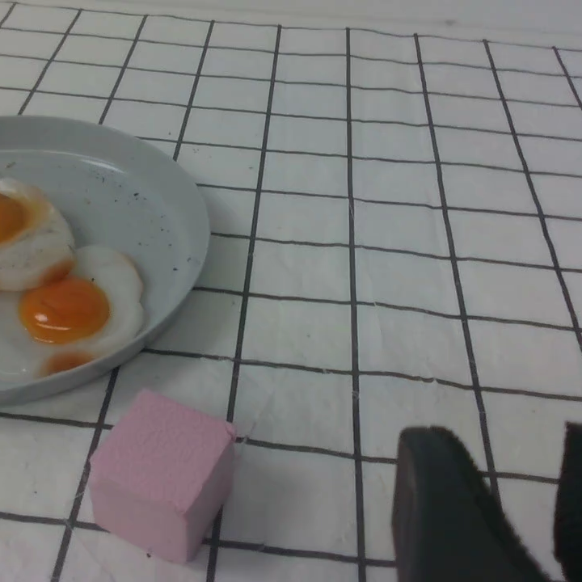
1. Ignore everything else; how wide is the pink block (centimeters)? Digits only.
4.4
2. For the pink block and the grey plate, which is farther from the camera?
grey plate
